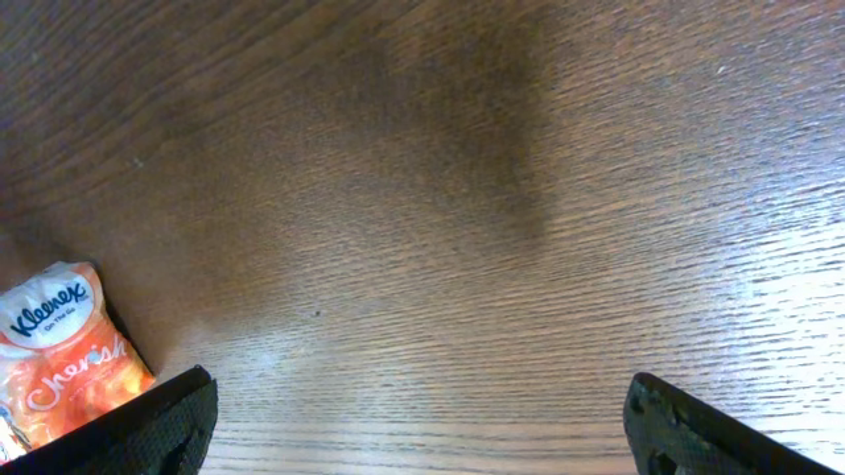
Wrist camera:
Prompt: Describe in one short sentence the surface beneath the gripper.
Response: It is a brown surface with a visible wood grain.

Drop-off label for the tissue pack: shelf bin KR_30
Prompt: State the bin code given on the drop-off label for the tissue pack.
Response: KR_30

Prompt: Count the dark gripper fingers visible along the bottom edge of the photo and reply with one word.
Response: Two

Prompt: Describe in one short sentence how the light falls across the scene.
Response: The light is uneven, with a bright glare at the lower right and darker areas toward the top.

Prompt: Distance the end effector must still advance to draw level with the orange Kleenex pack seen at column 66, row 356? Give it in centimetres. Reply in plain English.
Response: Along where the gripper points, the separation between its tips and the orange Kleenex pack seen at column 66, row 356 is 7.2 cm.

